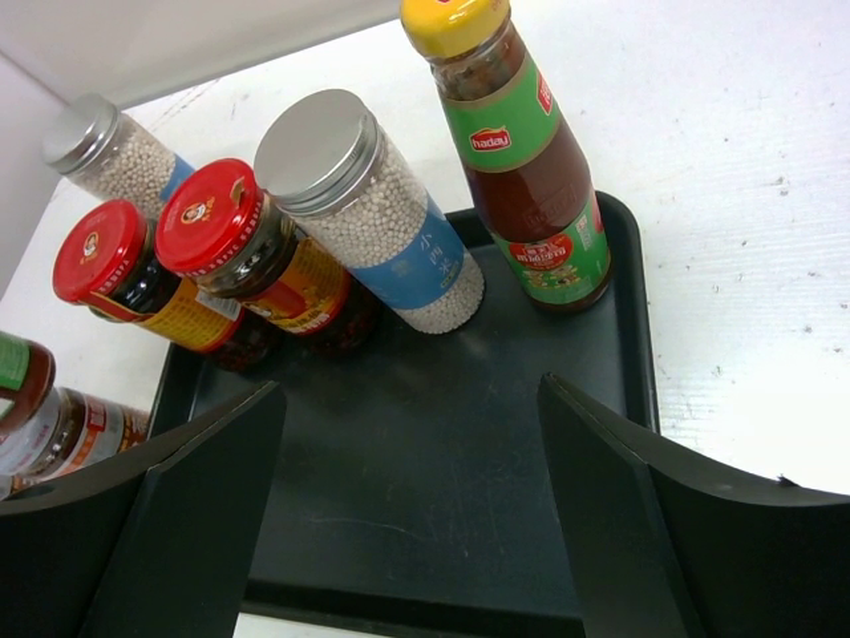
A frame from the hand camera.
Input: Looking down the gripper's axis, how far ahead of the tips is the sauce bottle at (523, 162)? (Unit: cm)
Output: 9.1 centimeters
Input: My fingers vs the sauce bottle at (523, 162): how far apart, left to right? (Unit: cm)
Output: right: 4.2 centimeters
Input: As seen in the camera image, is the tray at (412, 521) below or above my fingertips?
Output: below
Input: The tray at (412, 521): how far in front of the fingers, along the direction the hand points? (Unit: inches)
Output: 0.9 inches
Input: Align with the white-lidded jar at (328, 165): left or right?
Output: left
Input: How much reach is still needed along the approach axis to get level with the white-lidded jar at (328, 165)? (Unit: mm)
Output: 100 millimeters
